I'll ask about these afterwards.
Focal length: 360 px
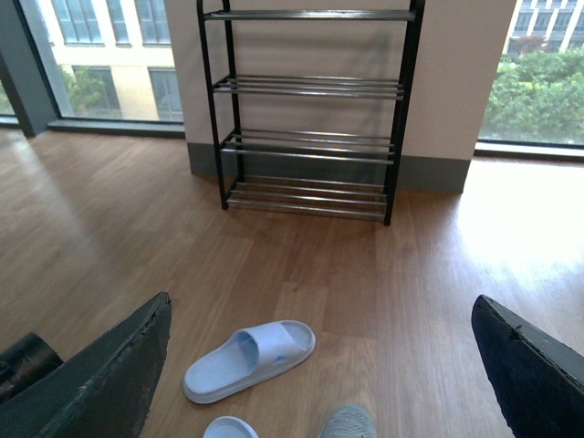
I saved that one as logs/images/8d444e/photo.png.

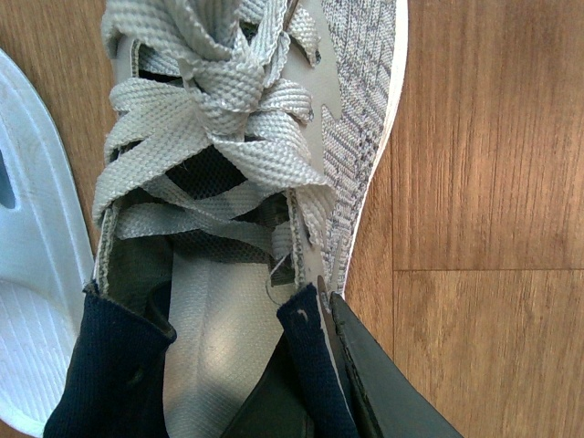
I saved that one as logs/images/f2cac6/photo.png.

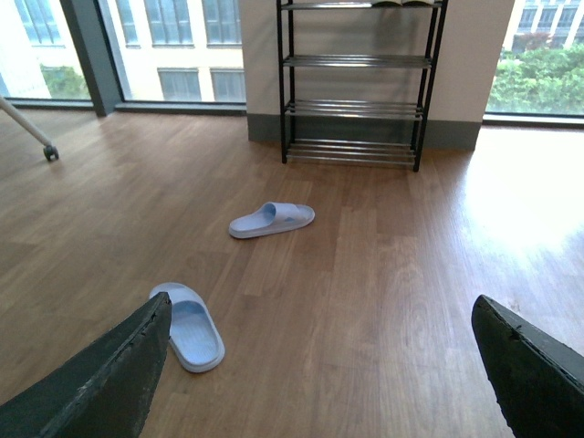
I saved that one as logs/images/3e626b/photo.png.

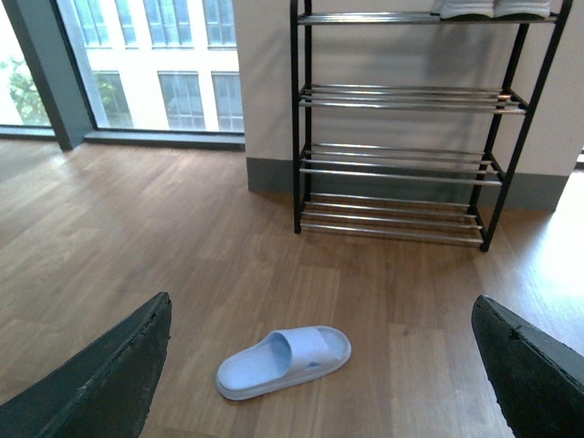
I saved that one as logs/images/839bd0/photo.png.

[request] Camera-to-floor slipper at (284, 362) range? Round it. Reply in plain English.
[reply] The distance between the lens and the floor slipper at (284, 362) is 65 cm.
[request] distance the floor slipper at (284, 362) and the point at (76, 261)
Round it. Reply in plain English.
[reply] The 3D distance between the floor slipper at (284, 362) and the point at (76, 261) comes to 63 cm.
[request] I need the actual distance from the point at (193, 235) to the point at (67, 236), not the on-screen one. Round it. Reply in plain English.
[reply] The straight-line distance between the point at (193, 235) and the point at (67, 236) is 36 cm.
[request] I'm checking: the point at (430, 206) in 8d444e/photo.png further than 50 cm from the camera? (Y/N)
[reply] Y.
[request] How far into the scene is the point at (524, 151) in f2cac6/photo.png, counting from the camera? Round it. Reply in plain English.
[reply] The point at (524, 151) in f2cac6/photo.png sits 15 cm from the camera.
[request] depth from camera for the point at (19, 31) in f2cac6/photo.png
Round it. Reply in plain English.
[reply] Measured from the camera, the point at (19, 31) in f2cac6/photo.png is 16 cm away.
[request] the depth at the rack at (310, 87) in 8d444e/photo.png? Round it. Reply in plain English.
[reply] The estimated depth of the rack at (310, 87) in 8d444e/photo.png from the camera is 113 cm.
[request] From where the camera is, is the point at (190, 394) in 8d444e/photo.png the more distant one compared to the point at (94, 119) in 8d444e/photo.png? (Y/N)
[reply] N.
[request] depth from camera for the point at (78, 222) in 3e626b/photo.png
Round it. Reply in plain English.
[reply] Seen from the camera, the point at (78, 222) in 3e626b/photo.png lies at a depth of 110 cm.
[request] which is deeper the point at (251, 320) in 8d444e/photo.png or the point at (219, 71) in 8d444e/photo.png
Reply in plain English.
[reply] Given the point at (251, 320) in 8d444e/photo.png and the point at (219, 71) in 8d444e/photo.png, the farther one from the lens is the point at (219, 71) in 8d444e/photo.png.
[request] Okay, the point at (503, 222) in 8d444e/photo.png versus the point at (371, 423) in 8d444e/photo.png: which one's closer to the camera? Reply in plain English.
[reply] Of the point at (371, 423) in 8d444e/photo.png and the point at (503, 222) in 8d444e/photo.png, the one nearer the lens is the point at (371, 423) in 8d444e/photo.png.
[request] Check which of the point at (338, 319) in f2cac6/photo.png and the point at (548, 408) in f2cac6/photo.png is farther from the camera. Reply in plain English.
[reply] Between the point at (338, 319) in f2cac6/photo.png and the point at (548, 408) in f2cac6/photo.png, the more distant from the lens is the point at (548, 408) in f2cac6/photo.png.
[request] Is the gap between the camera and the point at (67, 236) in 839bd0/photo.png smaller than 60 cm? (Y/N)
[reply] N.
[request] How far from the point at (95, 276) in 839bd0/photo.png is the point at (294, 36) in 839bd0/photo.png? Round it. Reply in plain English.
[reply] The distance separating the point at (294, 36) in 839bd0/photo.png and the point at (95, 276) in 839bd0/photo.png is roughly 72 cm.
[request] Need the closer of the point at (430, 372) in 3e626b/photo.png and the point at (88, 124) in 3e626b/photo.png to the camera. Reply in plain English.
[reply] Comparing the point at (430, 372) in 3e626b/photo.png with the point at (88, 124) in 3e626b/photo.png, the nearer to the camera is the point at (430, 372) in 3e626b/photo.png.
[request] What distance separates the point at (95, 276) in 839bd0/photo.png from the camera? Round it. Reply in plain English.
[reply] The point at (95, 276) in 839bd0/photo.png appears at a camera distance of 88 cm.
